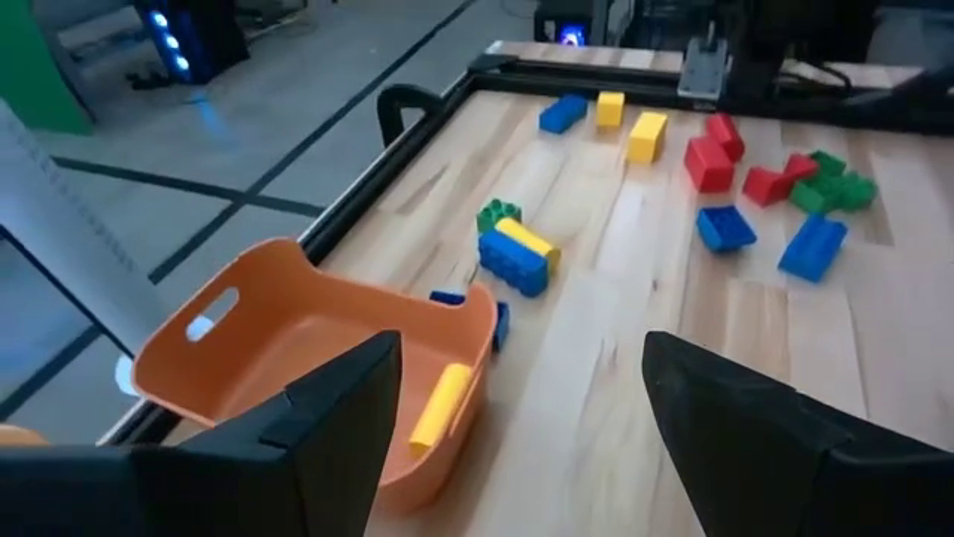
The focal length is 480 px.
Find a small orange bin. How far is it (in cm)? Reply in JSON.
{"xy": [303, 313], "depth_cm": 39.7}
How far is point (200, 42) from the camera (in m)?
2.905
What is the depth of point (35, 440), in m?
0.222
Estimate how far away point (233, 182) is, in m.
2.189
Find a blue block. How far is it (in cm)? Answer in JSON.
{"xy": [813, 248], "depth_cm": 39.8}
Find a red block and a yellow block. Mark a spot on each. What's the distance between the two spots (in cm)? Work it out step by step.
Red block: pixel (710, 166), depth ~ 47.5 cm
Yellow block: pixel (509, 225), depth ~ 43.5 cm
Difference across the image ~ 21.1 cm
Depth difference = 47.5 - 43.5 = 4.0 cm
Distance = sqrt(difference across the image**2 + depth difference**2) = sqrt(21.1**2 + 4.0**2) = 21.5 cm
